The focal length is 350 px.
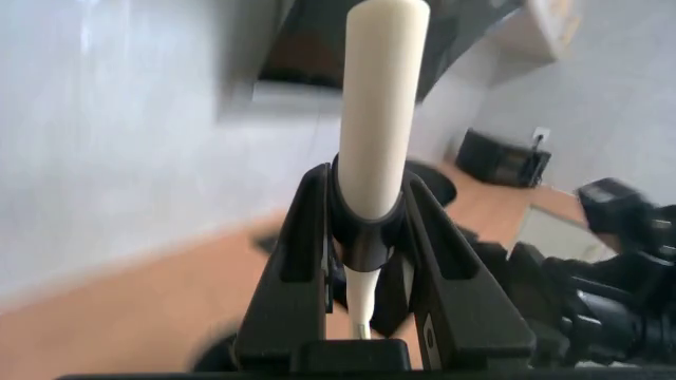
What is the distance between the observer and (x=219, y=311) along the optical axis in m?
0.641

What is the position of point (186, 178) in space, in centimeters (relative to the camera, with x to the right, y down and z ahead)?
(-32.4, -3.6, 72.8)

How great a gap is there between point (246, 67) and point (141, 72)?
19.5 centimetres

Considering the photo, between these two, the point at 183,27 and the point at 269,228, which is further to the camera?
the point at 269,228

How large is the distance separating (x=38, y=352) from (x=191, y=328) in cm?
21.3

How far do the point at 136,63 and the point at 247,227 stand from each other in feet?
1.432

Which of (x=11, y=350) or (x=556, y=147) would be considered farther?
(x=556, y=147)

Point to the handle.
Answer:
(380,116)

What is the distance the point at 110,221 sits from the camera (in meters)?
0.654

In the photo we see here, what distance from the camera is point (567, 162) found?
1.459m

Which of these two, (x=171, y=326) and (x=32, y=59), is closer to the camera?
(x=32, y=59)

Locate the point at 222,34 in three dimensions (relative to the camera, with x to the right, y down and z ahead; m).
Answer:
(-0.219, -0.306, 0.643)

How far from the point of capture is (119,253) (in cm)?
68.2

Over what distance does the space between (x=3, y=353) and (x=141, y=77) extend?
467 millimetres

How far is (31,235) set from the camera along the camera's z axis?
567mm

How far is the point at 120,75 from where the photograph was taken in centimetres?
56.8

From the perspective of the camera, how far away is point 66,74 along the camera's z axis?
50.8cm

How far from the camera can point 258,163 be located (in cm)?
75.4
